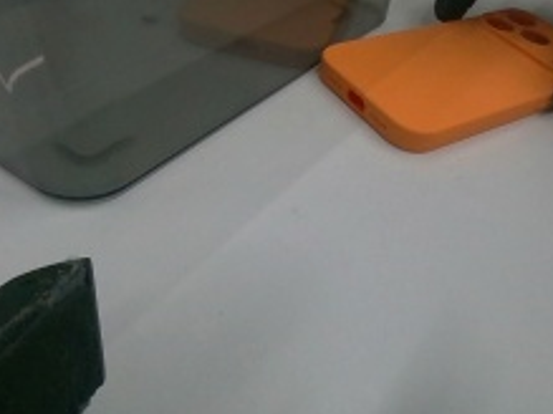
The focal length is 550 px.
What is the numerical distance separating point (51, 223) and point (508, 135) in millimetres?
198

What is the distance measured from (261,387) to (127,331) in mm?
42

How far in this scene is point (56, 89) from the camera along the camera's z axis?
0.16 metres

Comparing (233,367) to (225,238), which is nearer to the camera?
(233,367)

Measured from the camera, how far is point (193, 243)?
186 mm

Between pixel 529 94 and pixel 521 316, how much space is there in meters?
0.13

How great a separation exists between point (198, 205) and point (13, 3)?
3.26 inches

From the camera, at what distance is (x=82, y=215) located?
0.19 metres

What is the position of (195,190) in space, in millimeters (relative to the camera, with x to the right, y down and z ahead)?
(-29, -6, 205)

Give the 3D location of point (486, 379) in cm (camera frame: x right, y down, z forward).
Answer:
(6.4, 5.3, 15.9)

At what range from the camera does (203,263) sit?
18.1 centimetres

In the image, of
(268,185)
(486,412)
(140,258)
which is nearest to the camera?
(486,412)

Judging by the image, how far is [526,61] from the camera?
0.911 feet

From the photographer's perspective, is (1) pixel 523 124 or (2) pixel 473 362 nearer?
(2) pixel 473 362

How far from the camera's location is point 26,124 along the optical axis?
0.17 meters

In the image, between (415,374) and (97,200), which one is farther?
(97,200)

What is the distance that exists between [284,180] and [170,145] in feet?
0.14

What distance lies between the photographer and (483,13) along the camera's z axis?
309mm

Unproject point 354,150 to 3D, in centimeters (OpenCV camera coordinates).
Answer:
(3.3, -2.4, 23.1)

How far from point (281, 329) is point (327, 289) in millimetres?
22

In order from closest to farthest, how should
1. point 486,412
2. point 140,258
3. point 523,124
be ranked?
point 486,412 < point 140,258 < point 523,124

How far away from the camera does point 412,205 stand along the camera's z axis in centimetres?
21.1

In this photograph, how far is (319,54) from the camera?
270mm
